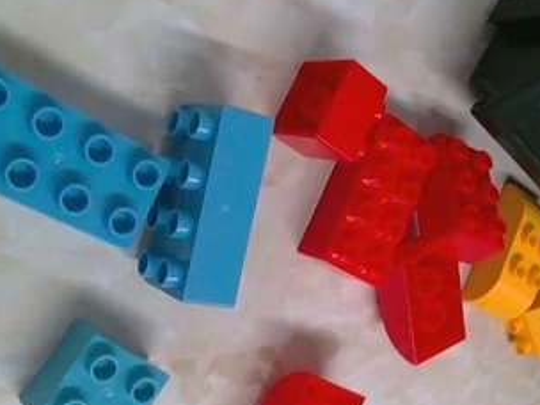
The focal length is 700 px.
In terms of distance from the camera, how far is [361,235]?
27.1cm

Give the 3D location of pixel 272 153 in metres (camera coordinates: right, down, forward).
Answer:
(0.002, -0.018, 0.269)

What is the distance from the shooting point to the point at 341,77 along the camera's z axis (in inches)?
9.67

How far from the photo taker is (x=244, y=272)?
269 millimetres

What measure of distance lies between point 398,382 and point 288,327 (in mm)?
71

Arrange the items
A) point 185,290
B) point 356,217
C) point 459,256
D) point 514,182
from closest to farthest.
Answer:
point 185,290, point 356,217, point 459,256, point 514,182

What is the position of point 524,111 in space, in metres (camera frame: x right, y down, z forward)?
(0.106, -0.038, 0.284)

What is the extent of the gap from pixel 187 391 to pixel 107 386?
0.044 m

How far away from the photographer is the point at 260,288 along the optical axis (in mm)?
273

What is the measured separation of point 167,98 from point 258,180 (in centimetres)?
4.4

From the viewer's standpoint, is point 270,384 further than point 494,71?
No

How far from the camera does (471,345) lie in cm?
34.2

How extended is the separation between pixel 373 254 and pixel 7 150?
0.139 metres

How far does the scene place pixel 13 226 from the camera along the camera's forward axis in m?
0.225

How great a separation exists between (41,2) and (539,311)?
258 millimetres

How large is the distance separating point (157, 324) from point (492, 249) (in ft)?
0.455

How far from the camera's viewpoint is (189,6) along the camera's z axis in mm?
245

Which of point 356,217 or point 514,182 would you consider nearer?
point 356,217

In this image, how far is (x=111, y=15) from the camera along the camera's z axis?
23.2 cm

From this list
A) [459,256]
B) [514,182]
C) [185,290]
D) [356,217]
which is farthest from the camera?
[514,182]

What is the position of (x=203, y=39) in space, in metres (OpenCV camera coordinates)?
(-0.022, -0.056, 0.250)

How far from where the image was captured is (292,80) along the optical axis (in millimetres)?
269

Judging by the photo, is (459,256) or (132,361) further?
(459,256)
